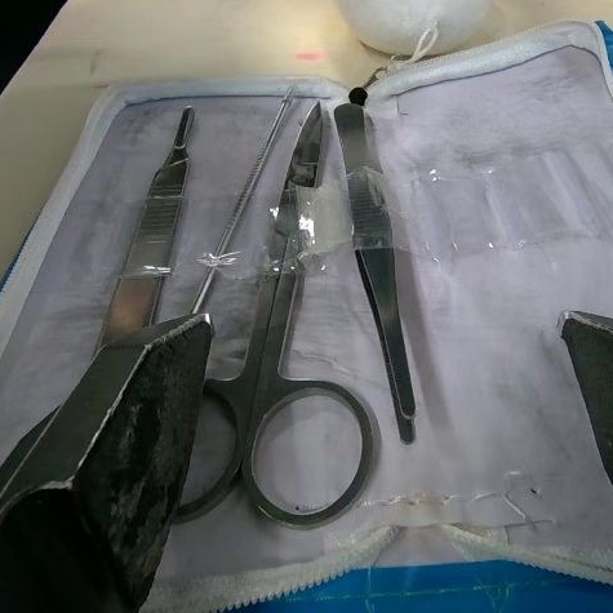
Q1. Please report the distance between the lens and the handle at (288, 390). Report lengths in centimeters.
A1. 9.5 cm

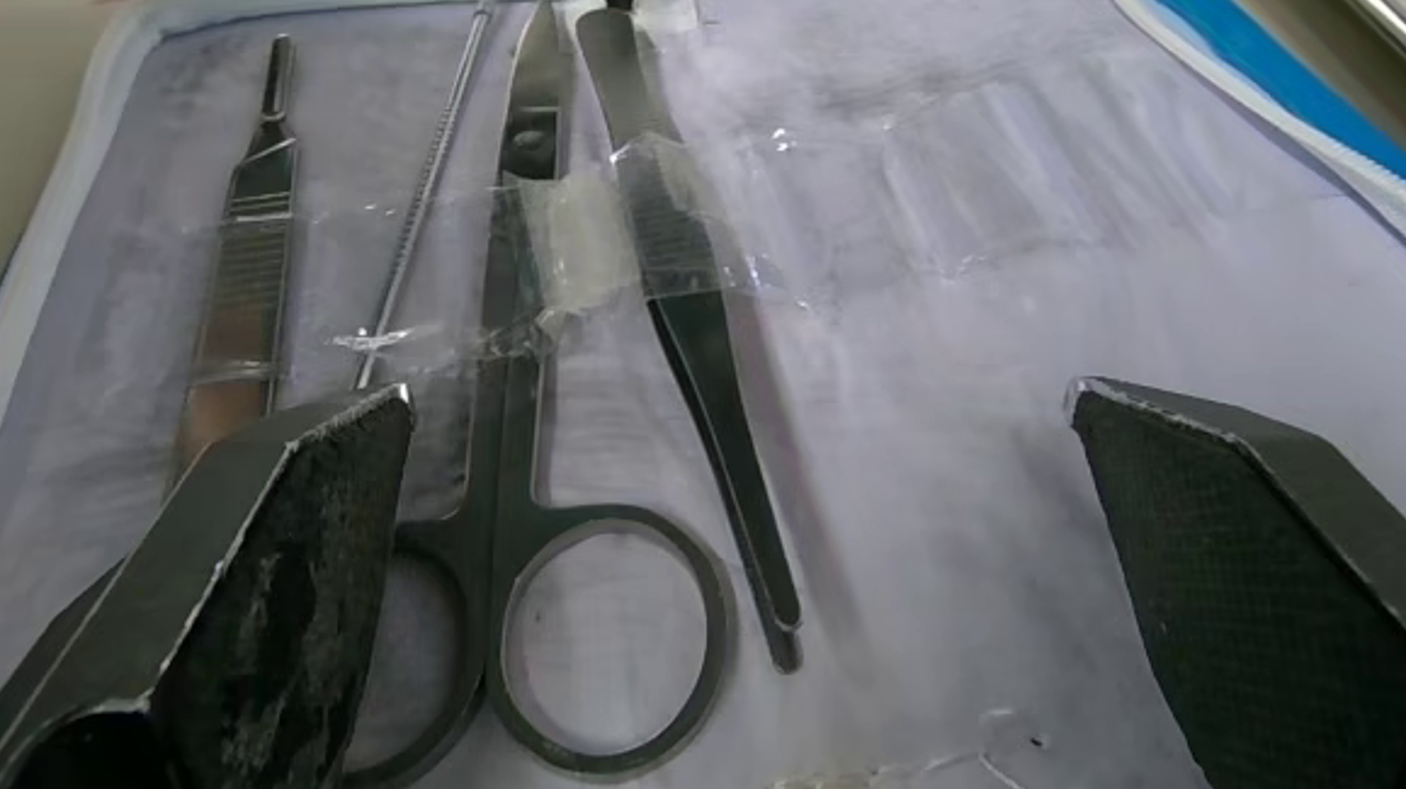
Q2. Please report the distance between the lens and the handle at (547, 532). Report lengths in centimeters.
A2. 9.5 cm

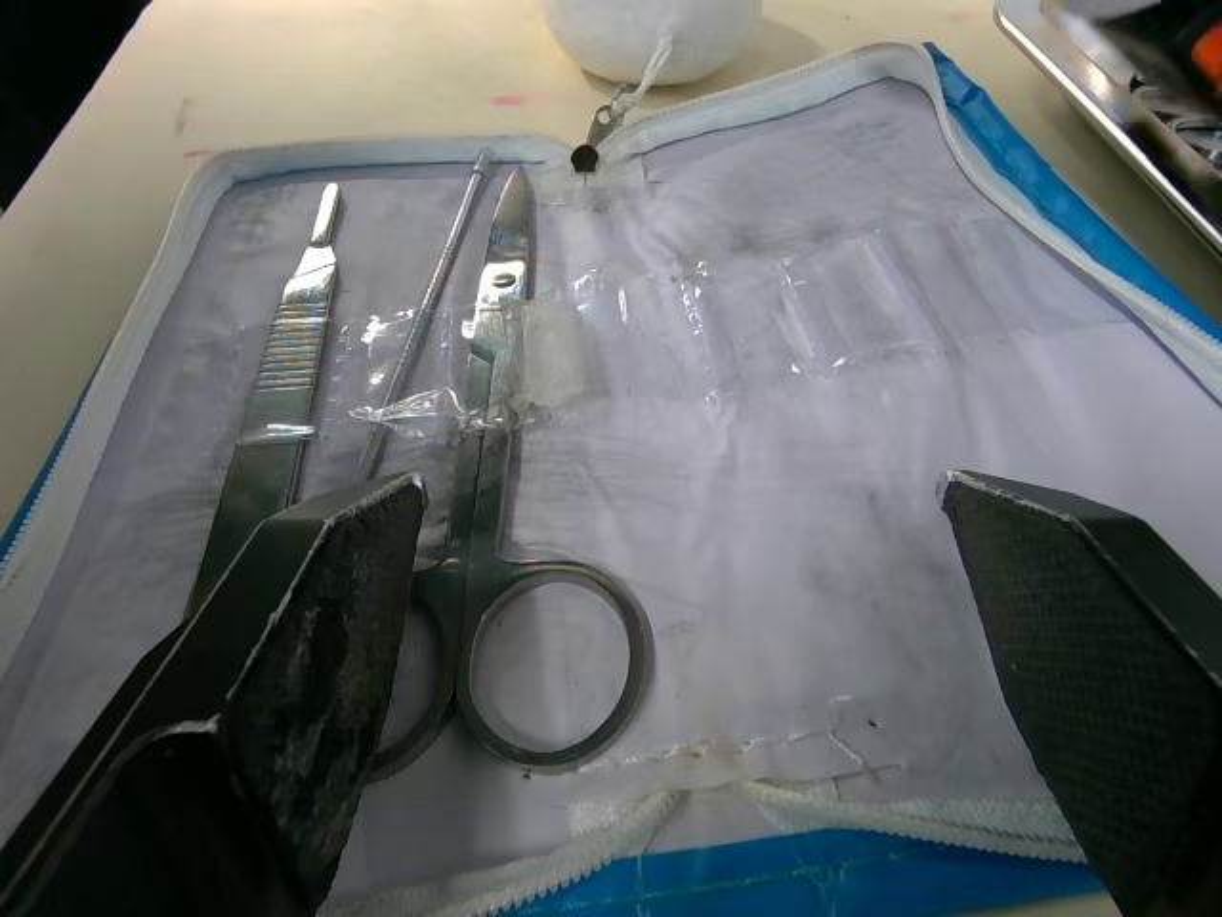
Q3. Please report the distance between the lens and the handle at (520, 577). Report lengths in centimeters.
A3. 10.2 cm

